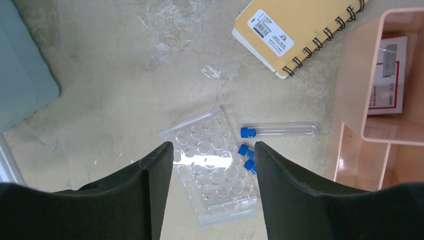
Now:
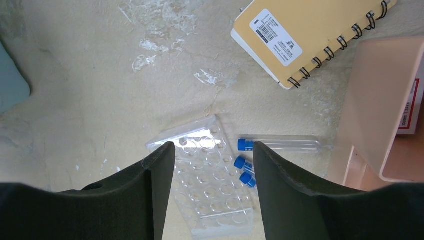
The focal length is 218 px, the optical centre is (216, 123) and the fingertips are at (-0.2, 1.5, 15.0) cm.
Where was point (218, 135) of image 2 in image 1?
[223, 125]
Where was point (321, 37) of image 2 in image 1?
[309, 29]
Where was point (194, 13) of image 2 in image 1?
[201, 17]
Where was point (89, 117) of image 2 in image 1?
[108, 114]
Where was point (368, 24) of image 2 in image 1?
[349, 16]
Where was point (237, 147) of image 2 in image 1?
[240, 135]
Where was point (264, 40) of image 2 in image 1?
[260, 35]
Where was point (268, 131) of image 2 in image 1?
[268, 119]
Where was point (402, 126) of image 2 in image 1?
[389, 105]
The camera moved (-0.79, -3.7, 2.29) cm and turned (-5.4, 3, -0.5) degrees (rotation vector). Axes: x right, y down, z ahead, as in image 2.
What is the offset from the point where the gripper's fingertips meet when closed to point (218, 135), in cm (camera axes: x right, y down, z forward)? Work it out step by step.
Match in image 1: (223, 125)
Lens distortion: small
Corrected for the turn = (223, 125) rotated by (5.4, -3, 0.5) degrees = (212, 104)
Disparity in y = 104 − 135 = -31 px
Pixels from centre = 104 − 123 = -19 px
Depth = (focal length × move down − pixels from centre × move ahead) ÷ disparity = (218 × (-3.7) − (-19) × 2.29) ÷ (-31) = (-806.6 − (-43.51)) ÷ (-31) = -763.09 ÷ (-31) = 24.6 cm
Right of the camera = (x − centre x) × depth ÷ focal length = (218 − 216) × 24.6 ÷ 218 = 0.2 cm
Down from the camera = (y − centre y) × depth ÷ focal length = (135 − 123) × 24.6 ÷ 218 = 1.4 cm
From the fingertips = (right, down, depth) − fingertips = (0.2, 1.4, 24.6) − (-0.2, 1.5, 15.0) = (0.4, -0.1, 9.6) cm
Between the fingers? no
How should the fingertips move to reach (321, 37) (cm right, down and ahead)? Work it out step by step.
Match in image 1: (309, 29)
Lens distortion: small
Corrected for the turn = (309, 29) rotated by (5.4, -3, 0.5) degrees = (301, 7)
Disparity in y = 7 − 37 = -30 px
Pixels from centre = 7 − 123 = -116 px
Depth = (focal length × move down − pixels from centre × move ahead) ÷ disparity = (218 × (-3.7) − (-116) × 2.29) ÷ (-30) = (-806.6 − (-265.64)) ÷ (-30) = -540.96 ÷ (-30) = 18.0 cm
Right of the camera ≈ 8.8 cm
Down from the camera ≈ -7.2 cm
From the fingertips = (right, down, depth) − fingertips = (8.8, -7.2, 18.0) − (-0.2, 1.5, 15.0) = (9.0, -8.7, 3.0) cm
Between the fingers? no
